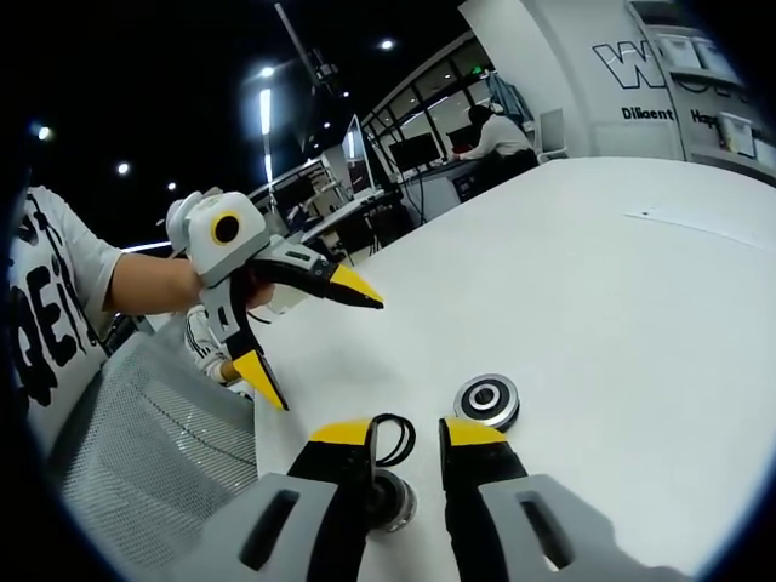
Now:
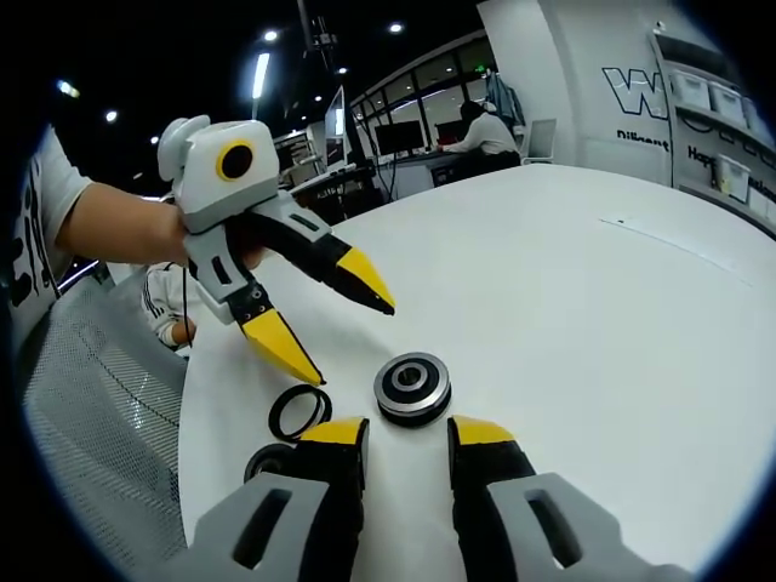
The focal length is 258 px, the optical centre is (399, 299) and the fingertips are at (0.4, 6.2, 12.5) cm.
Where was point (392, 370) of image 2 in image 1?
[469, 391]
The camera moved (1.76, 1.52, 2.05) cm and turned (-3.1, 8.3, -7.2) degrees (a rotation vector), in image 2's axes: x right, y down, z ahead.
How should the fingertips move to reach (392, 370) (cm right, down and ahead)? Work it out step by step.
Same point in image 1: (469, 391)
Lens distortion: too large to triangulate
Depth ≈ 14.2 cm
Right of the camera = (x − centre x) × depth ÷ focal length = (392 − 399) × 14.2 ÷ 258 = -0.4 cm
Down from the camera = (y − centre y) × depth ÷ focal length = (370 − 299) × 14.2 ÷ 258 = 3.9 cm
Offset = (right, down, depth) − fingertips = (-0.4, 3.9, 14.2) − (0.4, 6.2, 12.5) = (-0.8, -2.3, 1.7) cm
Between the fingers? no
